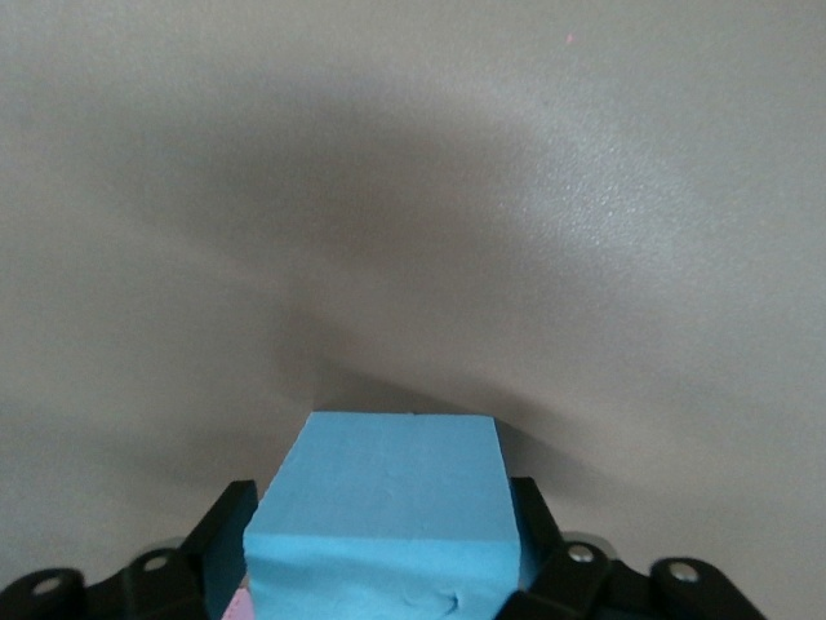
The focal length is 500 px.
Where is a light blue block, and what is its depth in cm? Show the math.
Position in the image: (382, 519)
Edge pixels: (254, 516), (513, 516)
Span in pixels = 513 − 254 = 259 px
True span ≈ 5.8 cm
Distance = focal length × true span / span in pixels = 500 × 5.8 / 259 = 11.2 cm
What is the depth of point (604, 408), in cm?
15.7
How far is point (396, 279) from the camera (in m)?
0.150
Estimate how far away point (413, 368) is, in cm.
15.7
